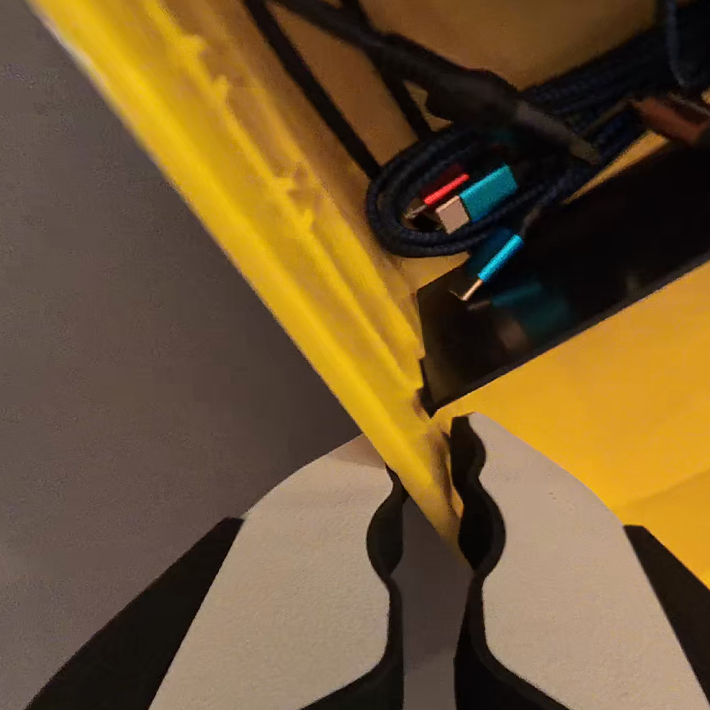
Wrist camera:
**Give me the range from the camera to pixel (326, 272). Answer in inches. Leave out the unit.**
4.6

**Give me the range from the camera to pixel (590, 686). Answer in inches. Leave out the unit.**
2.3

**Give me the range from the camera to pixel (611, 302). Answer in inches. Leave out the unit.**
4.9

